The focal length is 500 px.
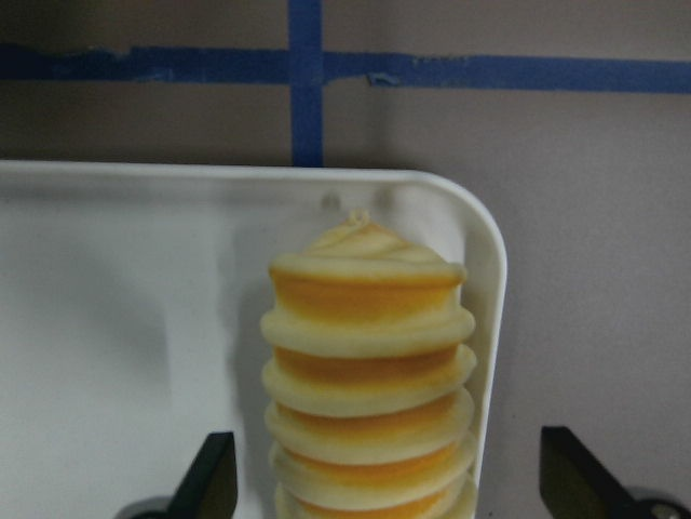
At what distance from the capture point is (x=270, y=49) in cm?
14.7

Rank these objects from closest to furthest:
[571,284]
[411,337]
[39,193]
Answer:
[411,337]
[39,193]
[571,284]

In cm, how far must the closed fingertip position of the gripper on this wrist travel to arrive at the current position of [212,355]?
6.6

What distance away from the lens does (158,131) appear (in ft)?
0.498

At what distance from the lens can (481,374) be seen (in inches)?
6.76

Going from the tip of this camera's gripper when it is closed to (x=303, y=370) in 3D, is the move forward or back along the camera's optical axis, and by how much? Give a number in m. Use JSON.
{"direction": "back", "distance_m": 0.022}

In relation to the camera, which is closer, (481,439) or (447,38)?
(447,38)

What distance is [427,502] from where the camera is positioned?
0.489 ft

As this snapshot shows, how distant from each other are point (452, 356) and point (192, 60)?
0.376 feet

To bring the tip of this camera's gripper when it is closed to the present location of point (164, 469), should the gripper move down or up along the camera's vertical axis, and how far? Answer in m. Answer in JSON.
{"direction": "down", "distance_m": 0.019}

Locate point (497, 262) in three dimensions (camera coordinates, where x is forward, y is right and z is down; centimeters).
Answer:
(16.0, 4.7, 0.2)

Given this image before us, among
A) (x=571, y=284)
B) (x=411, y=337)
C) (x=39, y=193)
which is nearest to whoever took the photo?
(x=411, y=337)

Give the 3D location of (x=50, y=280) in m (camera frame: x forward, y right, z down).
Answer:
(0.162, -0.098, 0.008)

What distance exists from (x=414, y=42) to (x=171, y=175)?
84 mm

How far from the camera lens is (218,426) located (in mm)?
181

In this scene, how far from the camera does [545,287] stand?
6.84 inches

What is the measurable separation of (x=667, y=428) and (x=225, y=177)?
19.1cm

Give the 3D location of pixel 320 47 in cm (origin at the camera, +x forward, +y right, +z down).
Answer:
(14.7, -0.9, -6.2)

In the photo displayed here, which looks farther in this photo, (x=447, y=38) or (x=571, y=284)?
(x=571, y=284)

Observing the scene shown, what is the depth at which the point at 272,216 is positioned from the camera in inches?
6.29

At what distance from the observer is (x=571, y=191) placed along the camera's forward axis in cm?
16.5

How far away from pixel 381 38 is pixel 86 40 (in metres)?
0.085

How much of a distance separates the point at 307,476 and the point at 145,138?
0.112m

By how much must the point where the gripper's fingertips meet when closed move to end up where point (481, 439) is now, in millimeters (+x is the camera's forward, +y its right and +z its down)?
(18, 35, 5)

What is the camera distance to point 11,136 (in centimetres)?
15.0

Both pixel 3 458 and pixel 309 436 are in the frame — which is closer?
pixel 309 436

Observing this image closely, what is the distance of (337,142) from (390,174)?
0.020 meters
